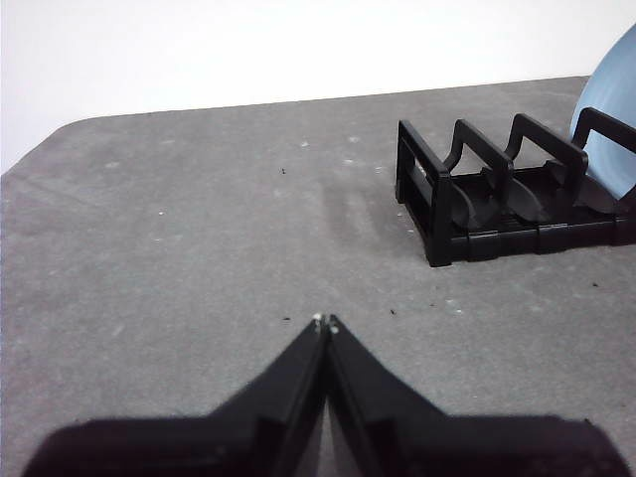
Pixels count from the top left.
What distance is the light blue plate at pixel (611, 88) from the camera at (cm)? 42.4
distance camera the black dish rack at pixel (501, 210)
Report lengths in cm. 33.8
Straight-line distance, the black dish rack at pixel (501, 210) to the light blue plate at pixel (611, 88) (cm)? 20.1
